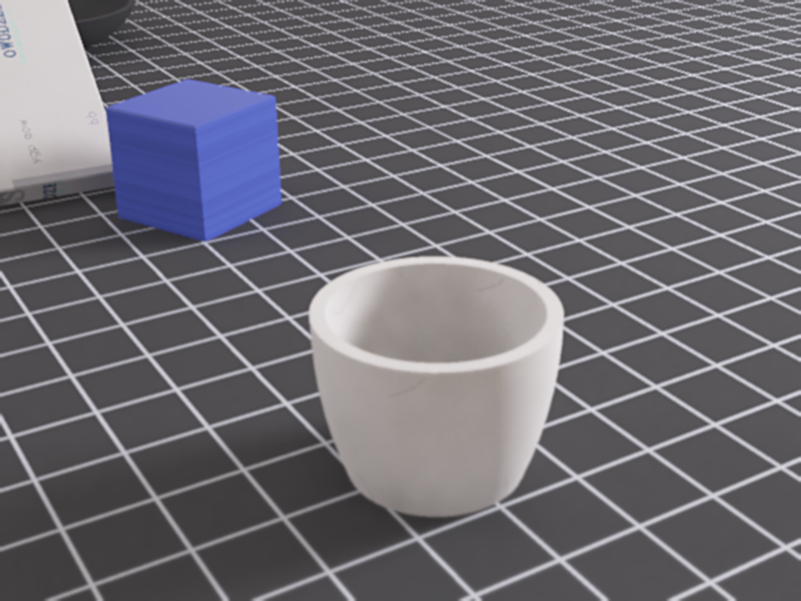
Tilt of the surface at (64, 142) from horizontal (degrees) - 36°
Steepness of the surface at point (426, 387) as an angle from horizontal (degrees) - 89°
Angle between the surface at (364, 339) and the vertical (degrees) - 8°
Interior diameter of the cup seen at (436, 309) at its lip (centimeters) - 4 cm
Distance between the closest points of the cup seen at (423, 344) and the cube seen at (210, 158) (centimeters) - 10 cm
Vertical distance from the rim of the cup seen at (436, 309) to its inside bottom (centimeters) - 3 cm
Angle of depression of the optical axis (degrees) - 26°
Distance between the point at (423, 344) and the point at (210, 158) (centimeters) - 11 cm
